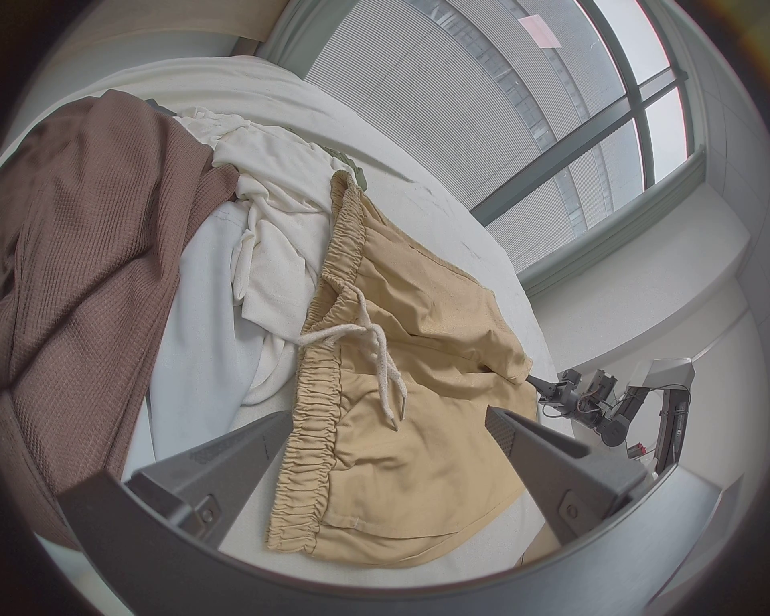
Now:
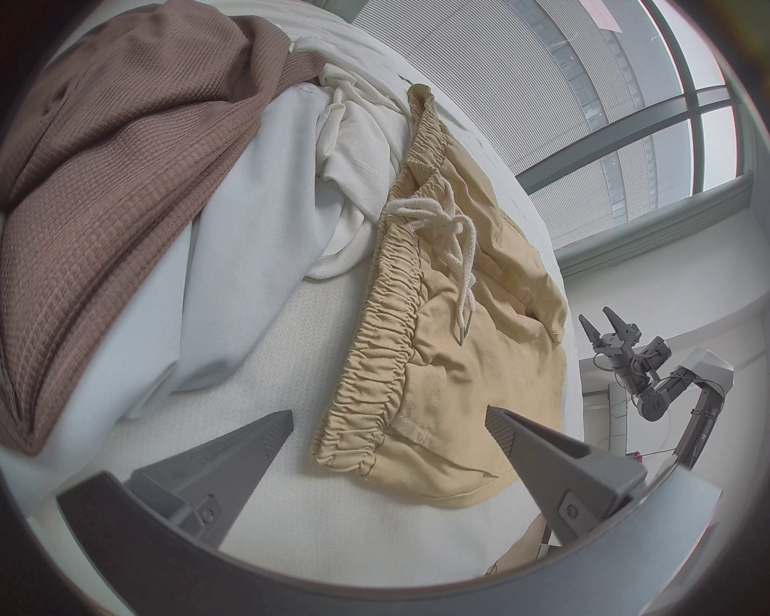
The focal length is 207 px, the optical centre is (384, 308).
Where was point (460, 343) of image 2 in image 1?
[395, 429]
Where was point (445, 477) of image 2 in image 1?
[385, 548]
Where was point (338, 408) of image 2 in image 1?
[276, 512]
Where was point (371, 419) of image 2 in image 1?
[306, 517]
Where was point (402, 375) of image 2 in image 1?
[326, 482]
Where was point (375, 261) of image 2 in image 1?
[296, 385]
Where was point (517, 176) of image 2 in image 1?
[473, 209]
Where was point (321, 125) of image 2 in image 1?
[235, 261]
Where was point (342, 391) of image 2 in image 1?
[277, 501]
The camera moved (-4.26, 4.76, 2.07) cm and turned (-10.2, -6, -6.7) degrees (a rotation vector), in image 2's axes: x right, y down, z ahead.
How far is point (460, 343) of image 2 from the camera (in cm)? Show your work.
Same point in image 1: (395, 429)
Lens distortion: too large to triangulate
Depth by eye ≈ 15.7 cm
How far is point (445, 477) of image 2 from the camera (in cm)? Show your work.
Same point in image 1: (385, 548)
Lens distortion: too large to triangulate
Depth by eye ≈ 9.7 cm
